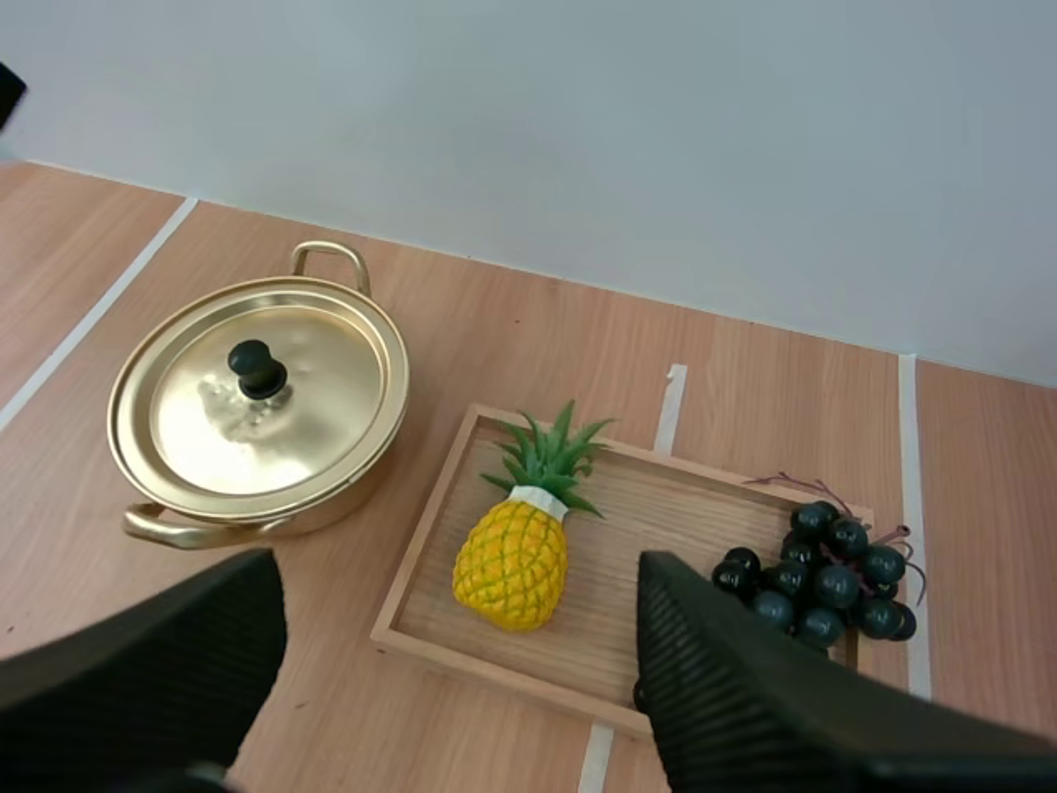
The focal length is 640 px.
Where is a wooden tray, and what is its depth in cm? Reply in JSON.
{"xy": [663, 503], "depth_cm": 40.0}
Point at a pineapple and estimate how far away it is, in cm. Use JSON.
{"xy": [512, 562], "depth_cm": 32.2}
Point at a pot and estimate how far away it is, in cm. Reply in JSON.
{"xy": [258, 405], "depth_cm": 36.0}
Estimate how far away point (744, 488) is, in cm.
39.0
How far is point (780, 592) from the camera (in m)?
0.324
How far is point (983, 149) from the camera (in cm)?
34.6
